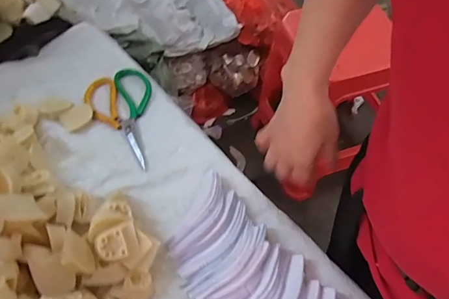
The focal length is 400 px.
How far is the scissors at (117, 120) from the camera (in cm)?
61.2
